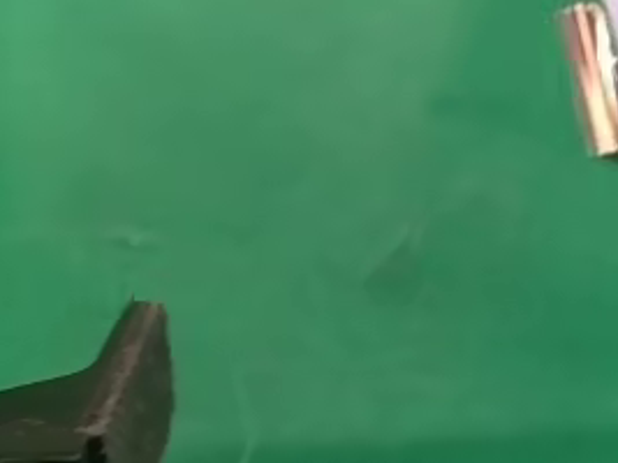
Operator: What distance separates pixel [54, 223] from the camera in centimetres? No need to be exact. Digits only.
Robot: 34
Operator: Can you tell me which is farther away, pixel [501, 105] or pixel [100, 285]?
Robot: pixel [501, 105]
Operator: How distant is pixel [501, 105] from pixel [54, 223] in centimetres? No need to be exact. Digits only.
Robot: 18
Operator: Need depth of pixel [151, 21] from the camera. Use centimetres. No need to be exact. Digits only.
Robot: 38
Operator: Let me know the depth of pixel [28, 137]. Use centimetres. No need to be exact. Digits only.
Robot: 35
